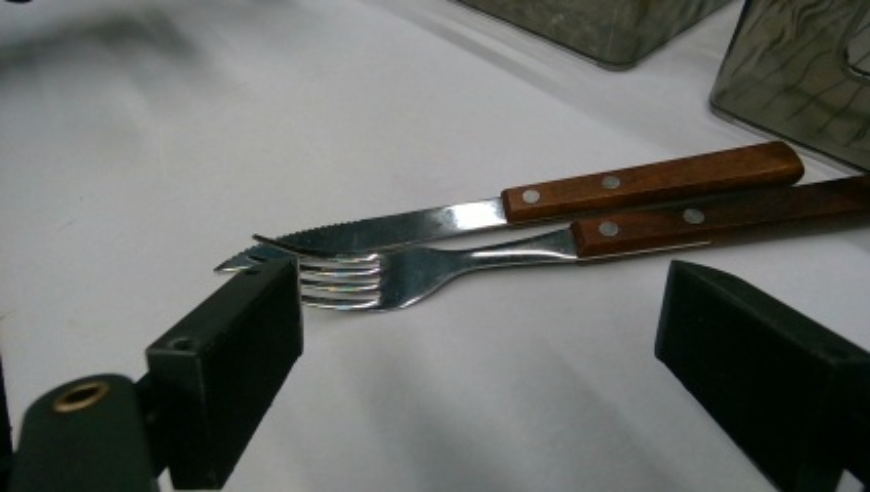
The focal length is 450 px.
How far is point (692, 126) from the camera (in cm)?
17.8
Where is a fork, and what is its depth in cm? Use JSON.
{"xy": [370, 281], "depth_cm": 15.1}
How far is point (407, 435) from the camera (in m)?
0.12
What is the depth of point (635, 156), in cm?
17.1
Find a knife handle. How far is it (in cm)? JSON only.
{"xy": [754, 167], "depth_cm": 14.3}
